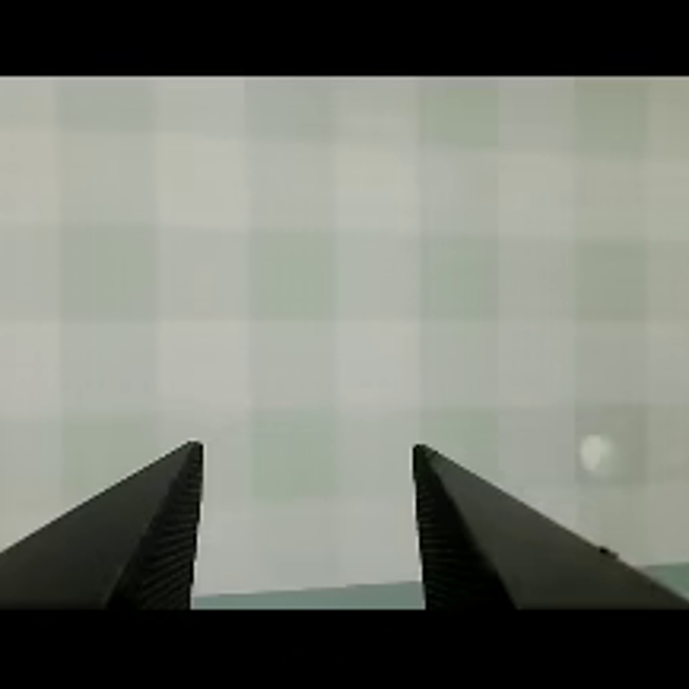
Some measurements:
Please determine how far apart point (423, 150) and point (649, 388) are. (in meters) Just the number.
0.161
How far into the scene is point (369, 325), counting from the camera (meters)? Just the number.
0.348
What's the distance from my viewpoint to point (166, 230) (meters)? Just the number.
0.327
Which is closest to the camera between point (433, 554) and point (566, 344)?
point (433, 554)
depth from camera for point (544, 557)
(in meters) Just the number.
0.080
